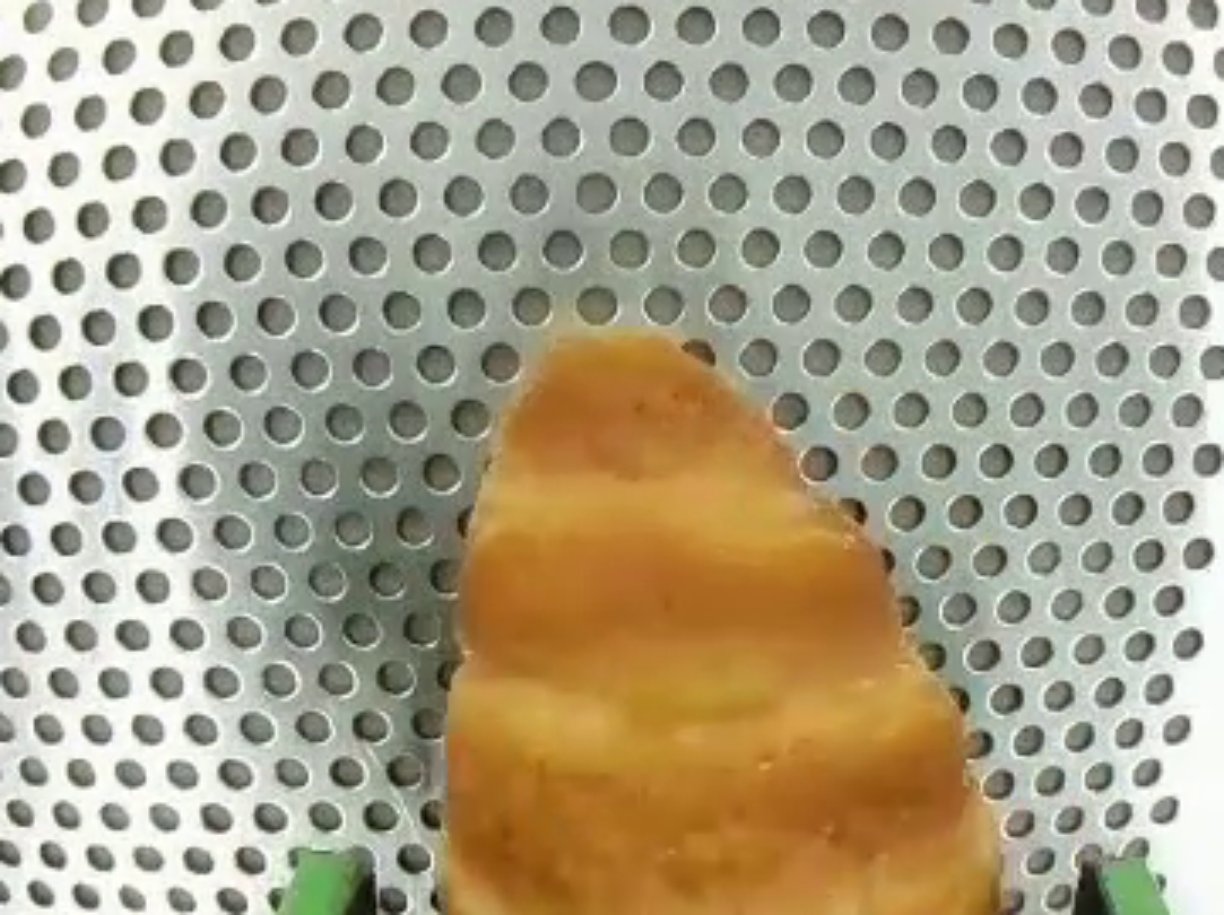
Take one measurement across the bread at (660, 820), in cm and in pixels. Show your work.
Real span ~ 6.3 cm
Endpoints: (450, 814), (996, 831)
Span in the image = sqrt((996 - 450)**2 + (831 - 814)**2) = 546 px
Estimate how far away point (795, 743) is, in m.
0.125
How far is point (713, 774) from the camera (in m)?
0.122
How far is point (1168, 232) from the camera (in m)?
0.155
